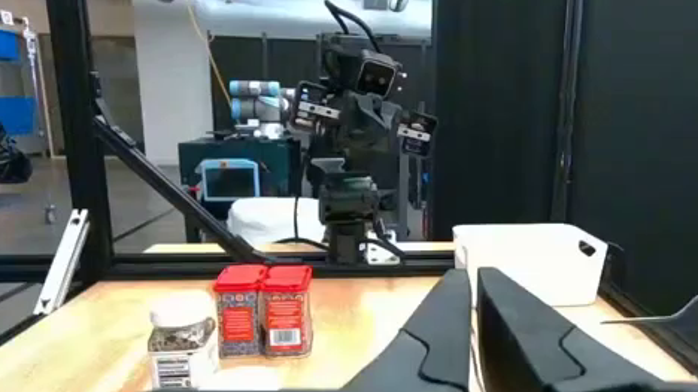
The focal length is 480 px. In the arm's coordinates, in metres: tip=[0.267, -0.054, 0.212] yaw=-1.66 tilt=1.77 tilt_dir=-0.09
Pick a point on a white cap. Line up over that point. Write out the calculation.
White cap: at (179, 309)
Where the gripper would land: below the image
Gap right in the image ≈ -0.197 m
Gap up in the image ≈ 0.250 m
Image right, in the arm's axes = (cos(yaw), sin(yaw)) = (cos(-1.66), sin(-1.66)) = (-0.089, -0.996)
Image up, in the arm's axes = (-sin(yaw), cos(yaw)) = (0.996, -0.089)
Move = gap right × image right + gap up × image up = -0.197 × (-0.089, -0.996) + 0.250 × (0.996, -0.089) = (0.267, 0.174) m
Target = tip + move = (0.267, -0.054) + (0.267, 0.174) = (0.534, 0.120) m
Distance to move = √(0.267² + 0.174²) = 0.319 m
Lined up before moving (within 0.02 m)? 0.319 ≥ 0.02, so no
